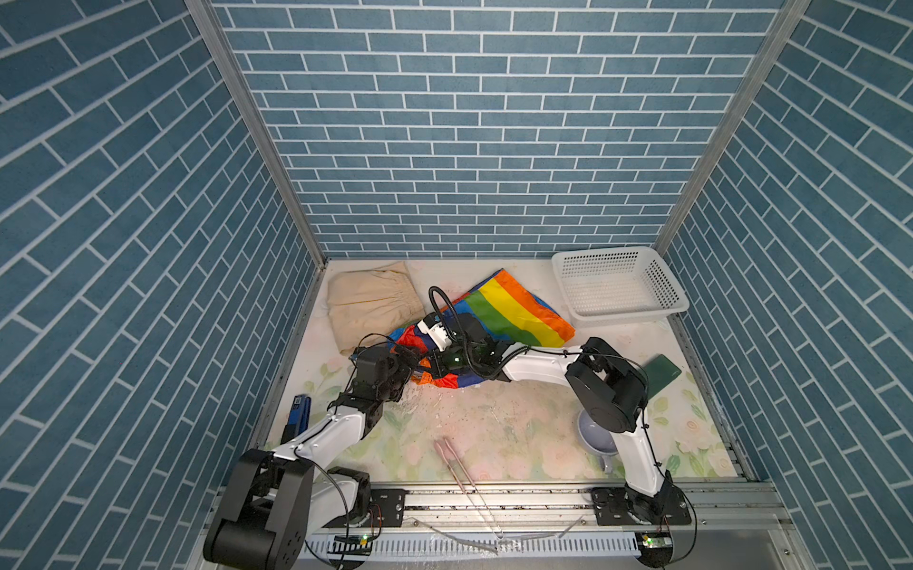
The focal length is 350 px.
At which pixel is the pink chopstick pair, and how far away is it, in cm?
(453, 454), 79.8 cm
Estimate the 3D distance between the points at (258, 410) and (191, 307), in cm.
36.7
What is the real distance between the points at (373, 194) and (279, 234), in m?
0.297
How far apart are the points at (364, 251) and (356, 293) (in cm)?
22.9
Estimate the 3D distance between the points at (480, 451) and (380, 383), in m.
0.310
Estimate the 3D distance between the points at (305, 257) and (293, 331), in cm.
26.1
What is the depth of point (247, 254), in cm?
87.3
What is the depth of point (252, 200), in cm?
91.5
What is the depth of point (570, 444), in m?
0.852
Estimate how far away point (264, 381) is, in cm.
94.3
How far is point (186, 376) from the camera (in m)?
0.682
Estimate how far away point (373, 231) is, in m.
1.193
